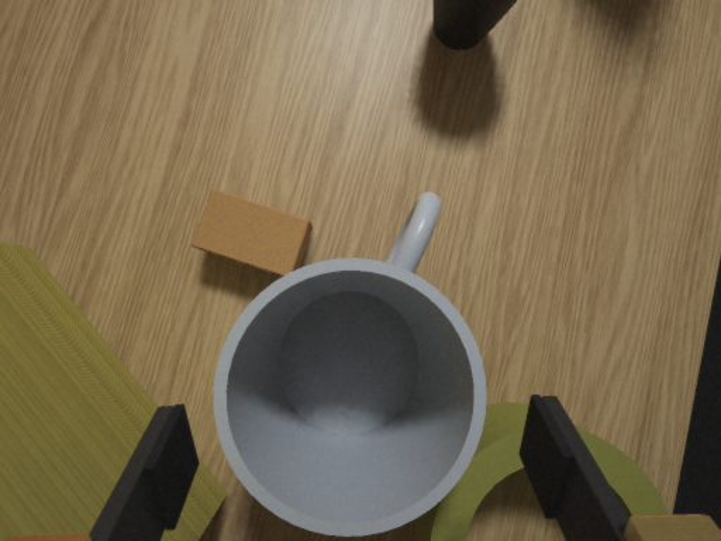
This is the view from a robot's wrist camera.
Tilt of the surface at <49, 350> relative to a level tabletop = 90 degrees
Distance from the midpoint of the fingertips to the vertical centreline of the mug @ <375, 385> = 0.3 centimetres
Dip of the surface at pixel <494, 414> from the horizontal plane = 90 degrees
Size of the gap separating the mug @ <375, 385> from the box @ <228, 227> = 0.8 centimetres
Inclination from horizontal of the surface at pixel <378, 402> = 0 degrees
